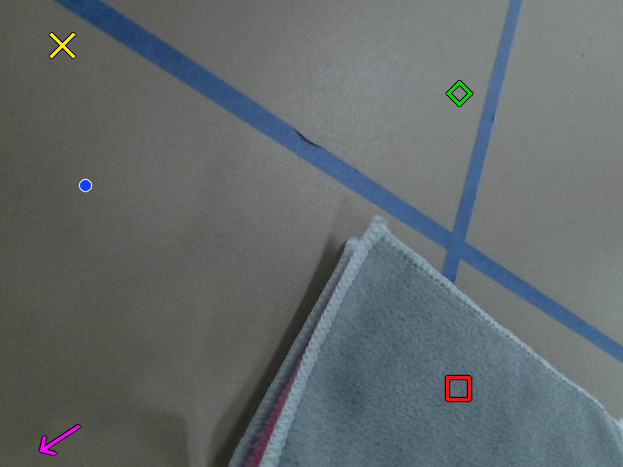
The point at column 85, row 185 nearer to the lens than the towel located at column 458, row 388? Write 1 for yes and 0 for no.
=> 1
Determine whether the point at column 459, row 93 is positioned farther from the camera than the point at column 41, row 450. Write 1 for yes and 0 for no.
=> 1
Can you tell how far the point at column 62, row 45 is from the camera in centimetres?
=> 15.0 cm
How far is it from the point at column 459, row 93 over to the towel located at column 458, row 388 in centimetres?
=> 15.4 cm
